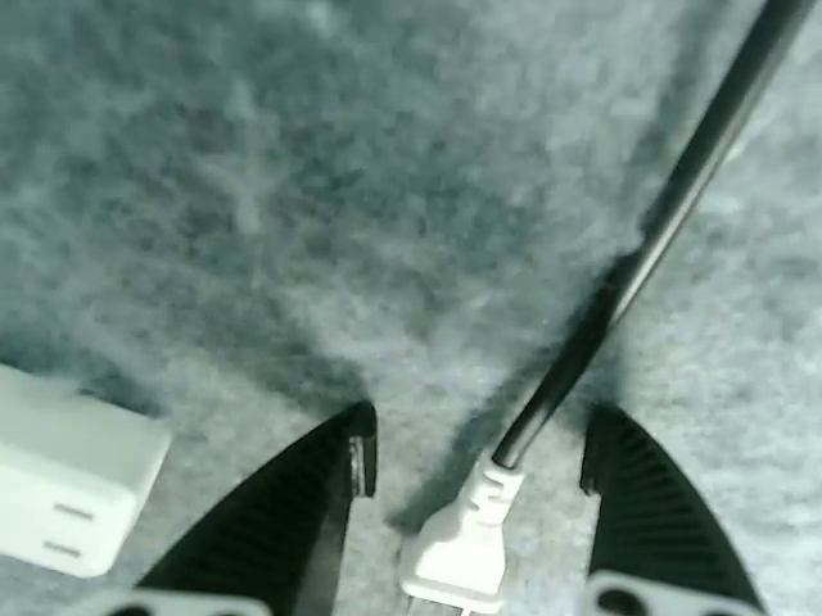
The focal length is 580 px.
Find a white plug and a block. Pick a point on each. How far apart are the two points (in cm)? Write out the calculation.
White plug: pixel (452, 560), depth ≈ 12.7 cm
Block: pixel (72, 481), depth ≈ 10.5 cm
Gap in the image plane ≈ 7.4 cm
Depth gap = 12.7 - 10.5 = 2.2 cm
Total distance = √(gap in the image plane² + depth gap²) = √(7.4² + 2.2²) = 7.7 cm
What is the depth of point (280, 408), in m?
0.116
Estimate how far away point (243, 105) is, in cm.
8.5
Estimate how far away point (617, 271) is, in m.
0.098
